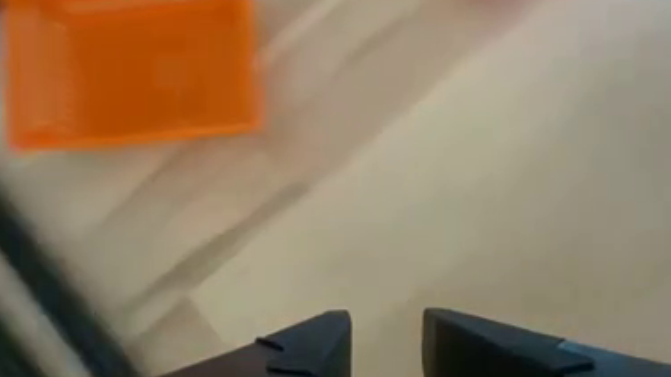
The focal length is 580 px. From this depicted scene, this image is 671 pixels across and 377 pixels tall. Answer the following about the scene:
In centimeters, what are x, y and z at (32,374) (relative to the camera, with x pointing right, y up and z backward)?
(-19.2, -11.8, -35.1)

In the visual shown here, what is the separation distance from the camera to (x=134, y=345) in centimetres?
36.3

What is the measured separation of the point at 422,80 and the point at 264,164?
0.117 meters

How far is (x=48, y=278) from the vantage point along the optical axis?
358mm

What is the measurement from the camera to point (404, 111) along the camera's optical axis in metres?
0.384

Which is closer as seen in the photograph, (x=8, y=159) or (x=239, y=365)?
(x=239, y=365)

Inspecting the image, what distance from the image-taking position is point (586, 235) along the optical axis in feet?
1.223

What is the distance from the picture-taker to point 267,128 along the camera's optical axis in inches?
15.03

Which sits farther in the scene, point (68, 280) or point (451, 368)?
point (68, 280)

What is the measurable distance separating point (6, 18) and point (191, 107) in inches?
4.57

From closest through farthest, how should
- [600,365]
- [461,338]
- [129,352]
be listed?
[600,365]
[461,338]
[129,352]

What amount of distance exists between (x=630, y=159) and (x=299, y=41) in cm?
23.0

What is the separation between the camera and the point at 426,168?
0.379 m

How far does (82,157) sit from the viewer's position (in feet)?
1.240

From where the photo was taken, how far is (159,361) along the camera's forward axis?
36.2cm

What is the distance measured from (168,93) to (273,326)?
16.6cm

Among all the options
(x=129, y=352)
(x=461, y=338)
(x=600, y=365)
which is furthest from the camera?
(x=129, y=352)

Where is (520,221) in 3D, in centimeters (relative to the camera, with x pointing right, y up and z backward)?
(12.0, -2.2, -37.4)

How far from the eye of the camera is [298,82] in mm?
386

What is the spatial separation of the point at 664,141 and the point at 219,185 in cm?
29.2

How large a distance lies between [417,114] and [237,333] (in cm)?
18.4

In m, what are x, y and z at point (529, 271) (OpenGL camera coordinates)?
(0.125, -0.054, -0.370)

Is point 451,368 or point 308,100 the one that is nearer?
point 451,368
